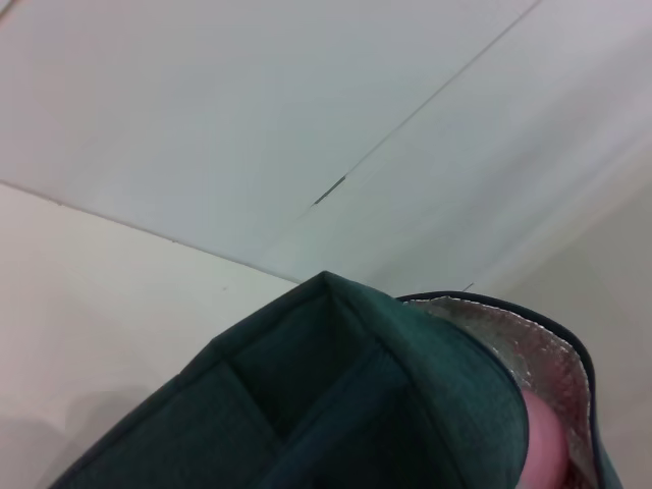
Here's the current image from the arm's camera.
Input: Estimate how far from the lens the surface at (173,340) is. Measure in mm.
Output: 451 millimeters
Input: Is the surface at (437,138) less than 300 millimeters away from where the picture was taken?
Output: no
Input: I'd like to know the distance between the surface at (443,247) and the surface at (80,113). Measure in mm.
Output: 725 millimeters
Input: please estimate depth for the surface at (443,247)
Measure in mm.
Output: 1024 millimeters
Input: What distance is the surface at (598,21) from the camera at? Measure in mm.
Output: 697 millimeters
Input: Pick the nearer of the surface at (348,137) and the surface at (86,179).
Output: the surface at (86,179)
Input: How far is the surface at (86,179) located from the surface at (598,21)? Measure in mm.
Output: 576 millimeters
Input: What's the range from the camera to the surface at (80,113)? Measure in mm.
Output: 398 millimeters
